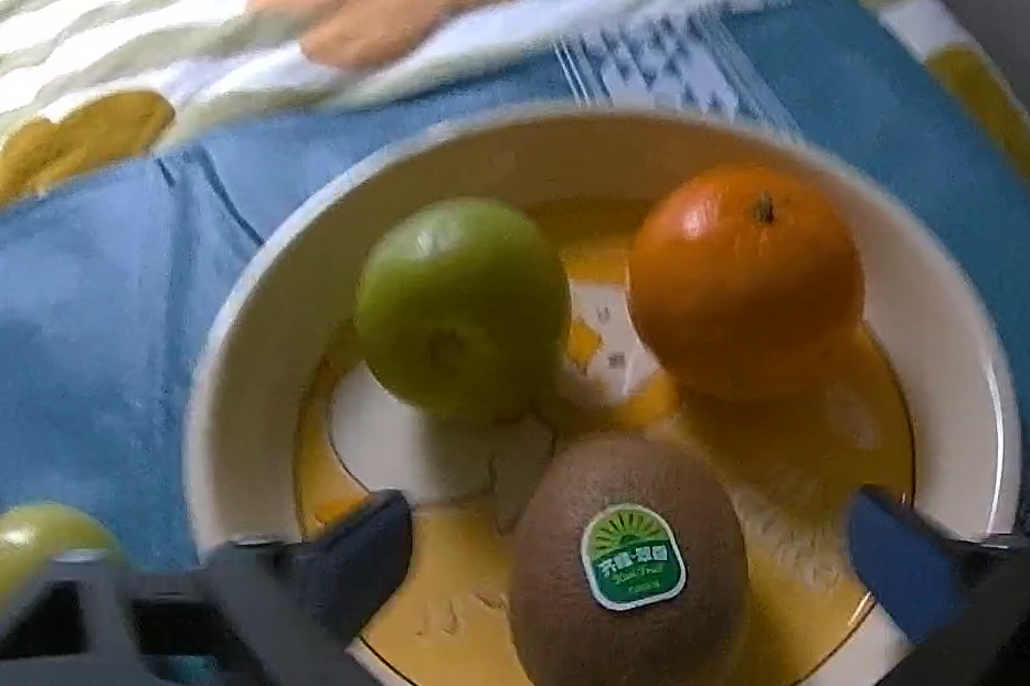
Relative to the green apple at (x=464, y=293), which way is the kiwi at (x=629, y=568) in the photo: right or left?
right
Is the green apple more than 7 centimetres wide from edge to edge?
no
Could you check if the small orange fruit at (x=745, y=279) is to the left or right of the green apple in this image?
right
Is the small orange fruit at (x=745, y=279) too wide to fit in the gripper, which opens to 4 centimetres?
yes
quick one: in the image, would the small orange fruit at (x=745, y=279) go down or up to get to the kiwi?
down
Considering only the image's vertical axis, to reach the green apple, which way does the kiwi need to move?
up
